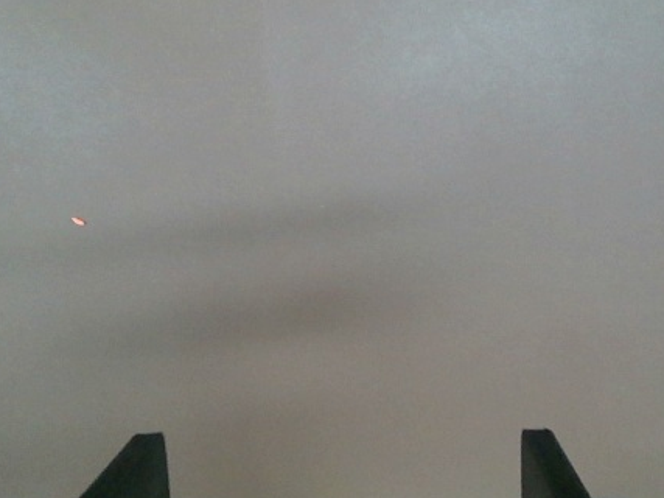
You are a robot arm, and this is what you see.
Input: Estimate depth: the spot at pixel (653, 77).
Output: 586 millimetres
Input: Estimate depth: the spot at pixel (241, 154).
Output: 658 millimetres
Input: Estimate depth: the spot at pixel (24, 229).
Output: 709 millimetres
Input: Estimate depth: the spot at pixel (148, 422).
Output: 745 millimetres
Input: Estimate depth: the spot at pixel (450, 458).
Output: 710 millimetres
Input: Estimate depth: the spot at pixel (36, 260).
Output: 715 millimetres
